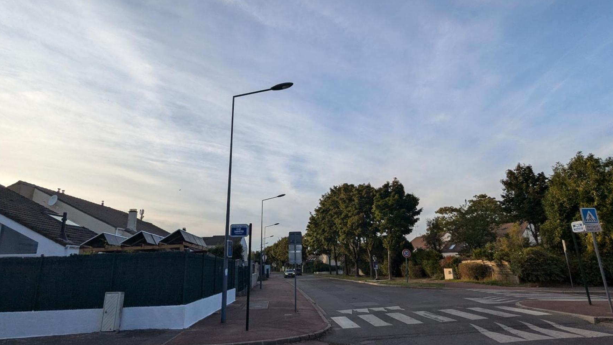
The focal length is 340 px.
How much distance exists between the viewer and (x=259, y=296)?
2155cm

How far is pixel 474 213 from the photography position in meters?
38.6

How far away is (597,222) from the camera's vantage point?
10.7 meters

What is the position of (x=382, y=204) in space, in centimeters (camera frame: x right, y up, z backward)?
(855, -361, -3730)

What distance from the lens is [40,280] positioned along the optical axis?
10277mm

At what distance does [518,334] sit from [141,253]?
35.7 ft

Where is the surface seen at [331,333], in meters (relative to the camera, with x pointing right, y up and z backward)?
(0.72, -4.67, -9.63)

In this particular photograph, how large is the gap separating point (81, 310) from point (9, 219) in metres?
8.21

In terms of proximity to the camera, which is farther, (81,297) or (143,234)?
(143,234)

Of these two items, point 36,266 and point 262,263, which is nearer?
point 36,266

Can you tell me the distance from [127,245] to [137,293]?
14.4 feet

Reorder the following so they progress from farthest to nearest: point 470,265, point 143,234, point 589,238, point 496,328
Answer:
point 470,265, point 589,238, point 143,234, point 496,328

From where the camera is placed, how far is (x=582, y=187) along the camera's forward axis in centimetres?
2174

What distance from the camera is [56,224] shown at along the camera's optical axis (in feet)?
60.3

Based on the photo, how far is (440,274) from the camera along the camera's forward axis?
35441mm

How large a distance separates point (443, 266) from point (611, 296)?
18.3m

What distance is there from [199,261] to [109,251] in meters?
4.65

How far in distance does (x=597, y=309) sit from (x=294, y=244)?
10895mm

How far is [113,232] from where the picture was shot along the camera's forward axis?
26854mm

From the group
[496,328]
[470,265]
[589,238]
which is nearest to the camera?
[496,328]

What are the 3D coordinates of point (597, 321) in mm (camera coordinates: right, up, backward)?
(8215, -4214, -9232)

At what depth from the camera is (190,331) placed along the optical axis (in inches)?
385
